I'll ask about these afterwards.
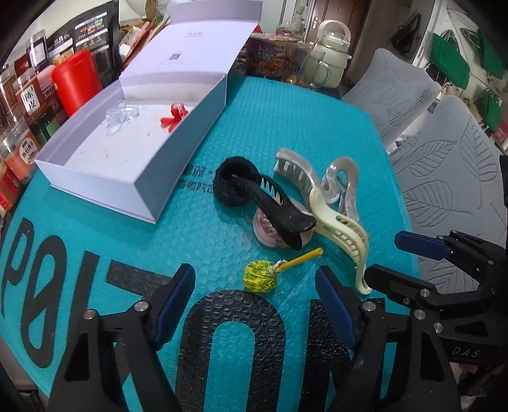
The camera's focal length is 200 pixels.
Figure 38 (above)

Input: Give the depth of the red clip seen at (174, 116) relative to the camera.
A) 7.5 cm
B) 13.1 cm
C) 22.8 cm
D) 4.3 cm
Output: C
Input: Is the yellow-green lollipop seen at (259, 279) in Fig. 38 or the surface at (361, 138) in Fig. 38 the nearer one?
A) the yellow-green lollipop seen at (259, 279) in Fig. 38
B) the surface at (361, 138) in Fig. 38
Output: A
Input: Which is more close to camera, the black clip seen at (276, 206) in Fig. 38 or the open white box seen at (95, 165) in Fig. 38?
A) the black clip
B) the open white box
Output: A
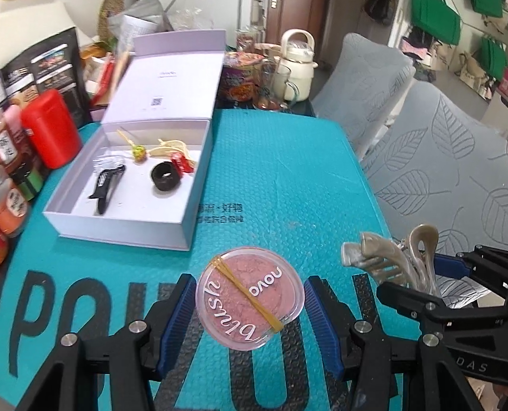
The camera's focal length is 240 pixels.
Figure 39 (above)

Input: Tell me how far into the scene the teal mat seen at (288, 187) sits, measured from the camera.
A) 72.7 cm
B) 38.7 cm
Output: B
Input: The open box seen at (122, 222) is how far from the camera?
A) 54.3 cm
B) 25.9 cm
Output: B
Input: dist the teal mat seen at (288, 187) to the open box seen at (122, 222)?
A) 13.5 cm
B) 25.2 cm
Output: B
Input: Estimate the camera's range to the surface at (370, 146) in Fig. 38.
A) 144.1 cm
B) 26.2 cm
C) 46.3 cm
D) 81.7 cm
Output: B
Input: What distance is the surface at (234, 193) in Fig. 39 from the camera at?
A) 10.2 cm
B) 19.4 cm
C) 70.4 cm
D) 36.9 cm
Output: D
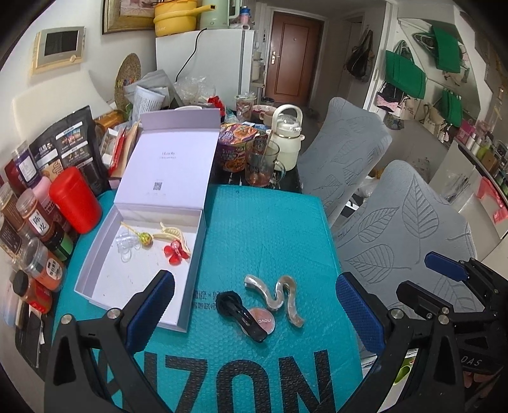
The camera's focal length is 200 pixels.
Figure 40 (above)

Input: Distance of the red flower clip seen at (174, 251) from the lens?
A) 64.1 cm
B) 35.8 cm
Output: B
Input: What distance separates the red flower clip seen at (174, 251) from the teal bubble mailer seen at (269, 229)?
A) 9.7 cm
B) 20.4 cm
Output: B
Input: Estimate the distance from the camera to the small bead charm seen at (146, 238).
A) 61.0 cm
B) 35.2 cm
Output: B
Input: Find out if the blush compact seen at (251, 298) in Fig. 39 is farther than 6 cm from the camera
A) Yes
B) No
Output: A
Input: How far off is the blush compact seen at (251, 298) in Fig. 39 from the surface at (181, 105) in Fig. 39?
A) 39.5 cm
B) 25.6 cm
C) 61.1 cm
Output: A
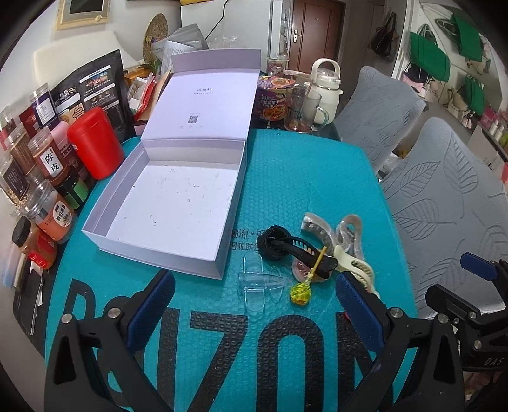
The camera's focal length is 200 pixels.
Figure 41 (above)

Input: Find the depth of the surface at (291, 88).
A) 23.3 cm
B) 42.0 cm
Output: B
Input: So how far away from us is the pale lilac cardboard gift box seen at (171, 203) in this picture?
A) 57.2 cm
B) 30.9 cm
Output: B
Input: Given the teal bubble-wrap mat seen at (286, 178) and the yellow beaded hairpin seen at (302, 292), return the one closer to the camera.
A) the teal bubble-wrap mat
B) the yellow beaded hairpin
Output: B
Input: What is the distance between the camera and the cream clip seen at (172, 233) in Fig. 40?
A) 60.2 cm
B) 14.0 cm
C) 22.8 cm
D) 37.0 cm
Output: D
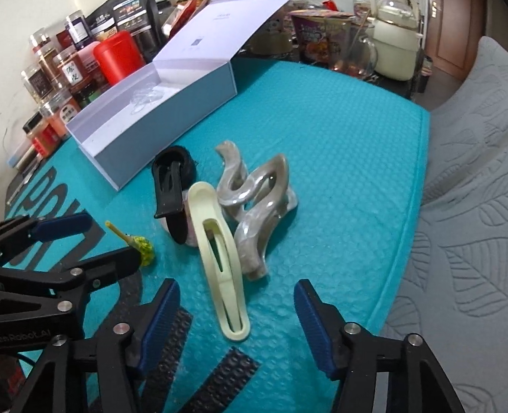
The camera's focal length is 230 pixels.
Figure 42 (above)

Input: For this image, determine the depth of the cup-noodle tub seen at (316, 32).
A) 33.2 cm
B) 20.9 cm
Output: A
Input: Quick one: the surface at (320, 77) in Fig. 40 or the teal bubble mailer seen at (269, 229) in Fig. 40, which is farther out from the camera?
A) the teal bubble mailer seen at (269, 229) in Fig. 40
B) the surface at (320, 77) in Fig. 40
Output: B
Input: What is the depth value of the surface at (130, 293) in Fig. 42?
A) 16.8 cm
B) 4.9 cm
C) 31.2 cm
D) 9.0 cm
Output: A
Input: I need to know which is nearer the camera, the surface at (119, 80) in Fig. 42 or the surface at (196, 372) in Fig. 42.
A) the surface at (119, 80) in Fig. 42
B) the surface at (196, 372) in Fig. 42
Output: B
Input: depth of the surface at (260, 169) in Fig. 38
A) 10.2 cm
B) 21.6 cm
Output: B
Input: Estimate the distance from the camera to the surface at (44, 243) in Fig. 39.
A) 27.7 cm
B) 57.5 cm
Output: A
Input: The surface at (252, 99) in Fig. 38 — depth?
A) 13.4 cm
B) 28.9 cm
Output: B
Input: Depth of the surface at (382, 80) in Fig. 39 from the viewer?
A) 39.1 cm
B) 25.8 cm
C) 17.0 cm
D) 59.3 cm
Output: D
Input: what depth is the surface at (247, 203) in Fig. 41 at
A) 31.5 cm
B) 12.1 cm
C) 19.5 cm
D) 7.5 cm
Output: A
